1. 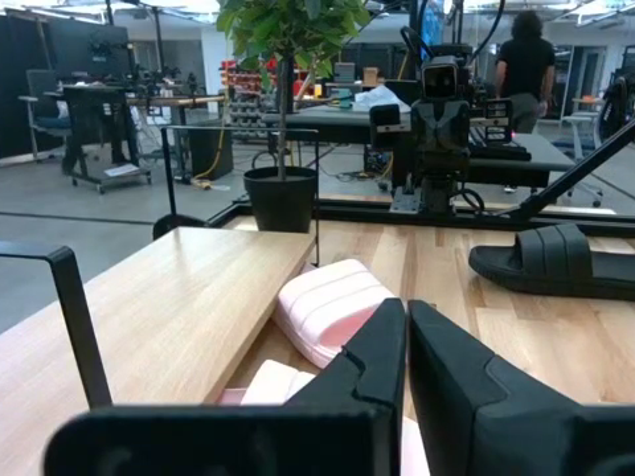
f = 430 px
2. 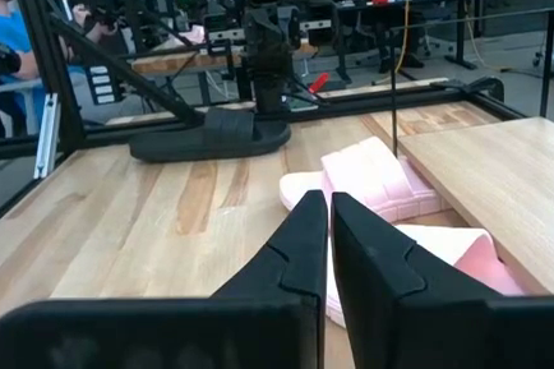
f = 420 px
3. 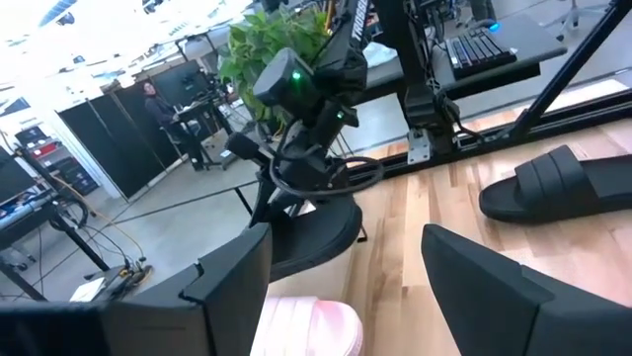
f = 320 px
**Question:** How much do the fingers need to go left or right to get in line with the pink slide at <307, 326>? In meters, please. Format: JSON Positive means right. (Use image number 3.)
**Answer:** {"right_m": -0.024}

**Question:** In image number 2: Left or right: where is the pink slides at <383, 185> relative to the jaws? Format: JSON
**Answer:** {"estimate": "right"}

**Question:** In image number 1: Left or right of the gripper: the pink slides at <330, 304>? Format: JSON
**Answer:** {"estimate": "left"}

